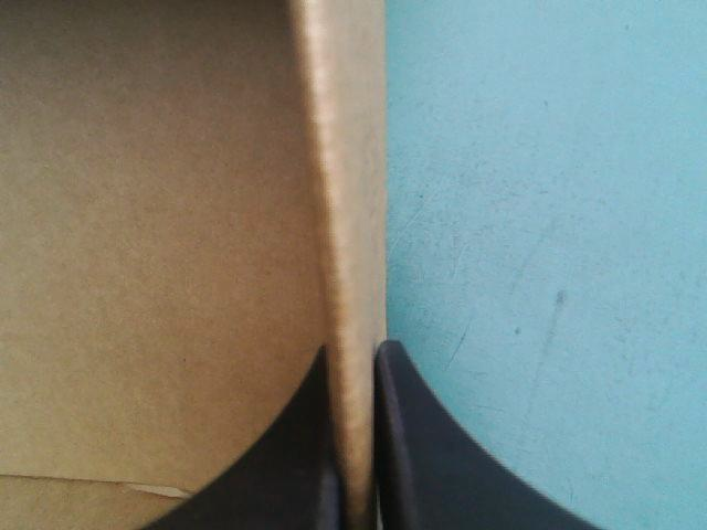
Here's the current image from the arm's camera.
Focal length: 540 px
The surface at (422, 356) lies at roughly 0.379m from the camera.
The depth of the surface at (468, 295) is 0.385m.
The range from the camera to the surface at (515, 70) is 0.422m.
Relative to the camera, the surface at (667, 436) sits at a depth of 0.351m.
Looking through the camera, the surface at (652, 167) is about 0.393m away.
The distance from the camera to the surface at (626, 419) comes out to 0.356m.
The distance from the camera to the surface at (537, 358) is 0.371m.
